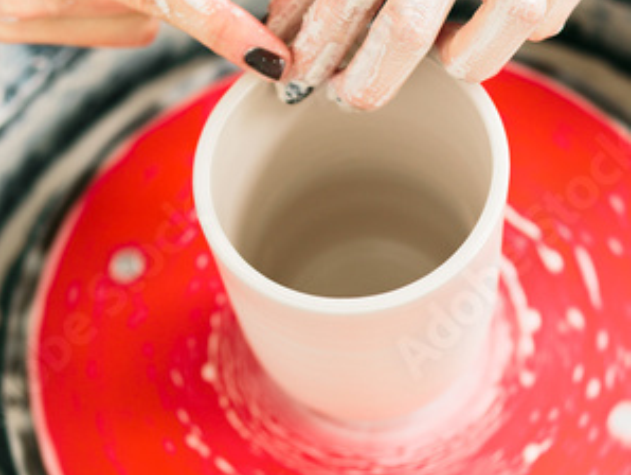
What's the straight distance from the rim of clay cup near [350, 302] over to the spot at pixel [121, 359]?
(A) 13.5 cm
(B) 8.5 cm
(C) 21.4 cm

A

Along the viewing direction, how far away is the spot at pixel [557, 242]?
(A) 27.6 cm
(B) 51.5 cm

B

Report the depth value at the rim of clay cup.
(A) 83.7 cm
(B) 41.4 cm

B

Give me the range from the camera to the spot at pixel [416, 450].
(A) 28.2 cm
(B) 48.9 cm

B

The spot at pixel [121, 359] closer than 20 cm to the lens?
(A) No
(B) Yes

A

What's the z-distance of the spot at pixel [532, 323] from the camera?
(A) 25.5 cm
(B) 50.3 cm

B

